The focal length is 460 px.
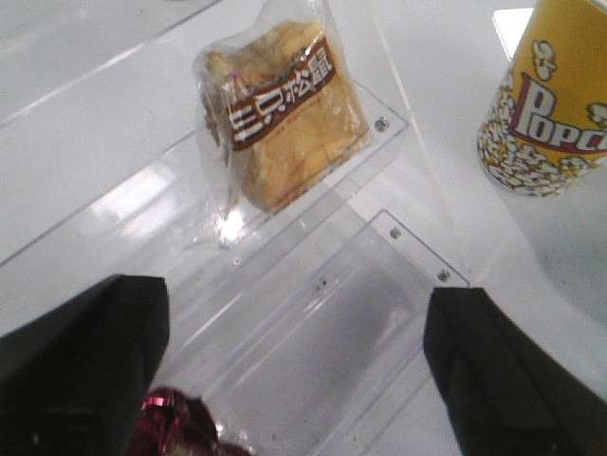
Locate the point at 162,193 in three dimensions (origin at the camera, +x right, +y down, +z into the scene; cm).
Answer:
(-11.5, -1.1, 37.9)

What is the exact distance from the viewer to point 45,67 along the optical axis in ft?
1.44

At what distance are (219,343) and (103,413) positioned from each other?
0.857 ft

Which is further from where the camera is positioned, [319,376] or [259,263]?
[259,263]

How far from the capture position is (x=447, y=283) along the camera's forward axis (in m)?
0.35

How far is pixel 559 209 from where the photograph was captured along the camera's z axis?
38.0cm

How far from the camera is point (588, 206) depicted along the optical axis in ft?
1.25

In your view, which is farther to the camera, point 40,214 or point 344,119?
point 40,214

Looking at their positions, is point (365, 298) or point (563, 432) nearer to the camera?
point (563, 432)

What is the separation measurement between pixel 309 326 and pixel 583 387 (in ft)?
0.86

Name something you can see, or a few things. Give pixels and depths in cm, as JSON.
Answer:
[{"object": "bread", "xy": [285, 114], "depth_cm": 21.2}, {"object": "popcorn tub", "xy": [555, 100], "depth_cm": 29.5}]

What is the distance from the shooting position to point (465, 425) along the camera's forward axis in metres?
0.08

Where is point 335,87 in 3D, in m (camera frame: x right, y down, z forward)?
(0.015, -0.057, 0.223)

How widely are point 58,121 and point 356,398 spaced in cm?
33.7

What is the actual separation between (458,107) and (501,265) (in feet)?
0.51

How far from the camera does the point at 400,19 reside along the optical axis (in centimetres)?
48.4

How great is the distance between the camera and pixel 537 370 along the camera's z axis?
8.2 centimetres

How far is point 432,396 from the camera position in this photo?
311mm
